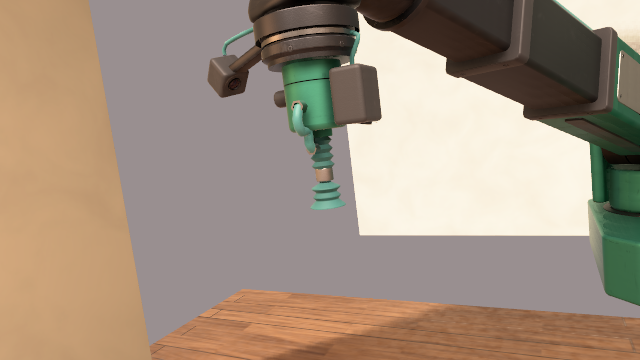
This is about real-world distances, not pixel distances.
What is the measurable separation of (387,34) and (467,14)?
13.362 feet

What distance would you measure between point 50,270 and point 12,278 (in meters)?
0.132

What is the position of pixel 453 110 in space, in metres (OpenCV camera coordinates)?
(1.226, -0.638, 4.019)

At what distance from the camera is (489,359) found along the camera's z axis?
203.9 cm

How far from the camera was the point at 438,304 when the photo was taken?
2703 millimetres

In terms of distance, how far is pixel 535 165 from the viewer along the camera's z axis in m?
3.780

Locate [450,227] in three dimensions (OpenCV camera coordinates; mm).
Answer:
(1252, 456, 4200)

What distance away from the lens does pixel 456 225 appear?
13.682 ft

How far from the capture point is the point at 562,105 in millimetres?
512

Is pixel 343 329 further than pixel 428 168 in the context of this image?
No

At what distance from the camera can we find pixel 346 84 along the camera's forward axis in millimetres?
268

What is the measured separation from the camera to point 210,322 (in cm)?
286.3

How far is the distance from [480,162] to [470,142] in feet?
0.666

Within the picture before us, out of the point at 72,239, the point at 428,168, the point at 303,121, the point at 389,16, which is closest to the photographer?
the point at 303,121

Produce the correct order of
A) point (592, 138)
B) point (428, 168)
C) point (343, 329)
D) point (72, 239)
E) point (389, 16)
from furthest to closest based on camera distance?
point (428, 168) → point (343, 329) → point (72, 239) → point (592, 138) → point (389, 16)

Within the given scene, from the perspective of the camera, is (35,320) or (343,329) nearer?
(35,320)

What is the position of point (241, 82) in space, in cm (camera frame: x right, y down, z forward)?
(-6.3, -7.9, 35.3)

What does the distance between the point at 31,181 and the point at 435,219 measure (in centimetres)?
344.9

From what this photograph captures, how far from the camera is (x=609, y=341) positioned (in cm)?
206.3

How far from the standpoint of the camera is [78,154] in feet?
5.836

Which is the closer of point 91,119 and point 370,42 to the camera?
point 91,119

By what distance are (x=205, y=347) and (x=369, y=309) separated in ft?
3.313

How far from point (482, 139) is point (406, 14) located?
3.884 m
